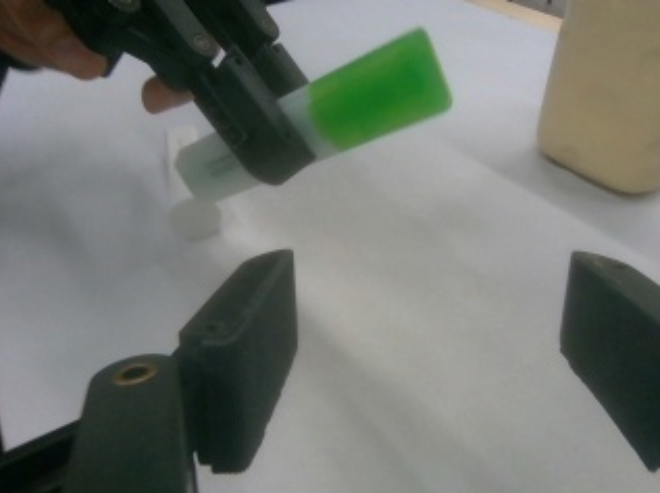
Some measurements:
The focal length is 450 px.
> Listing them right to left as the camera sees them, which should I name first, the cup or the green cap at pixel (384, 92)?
the cup
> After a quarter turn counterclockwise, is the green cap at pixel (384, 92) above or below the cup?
below
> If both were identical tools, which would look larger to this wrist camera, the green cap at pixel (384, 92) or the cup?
the green cap
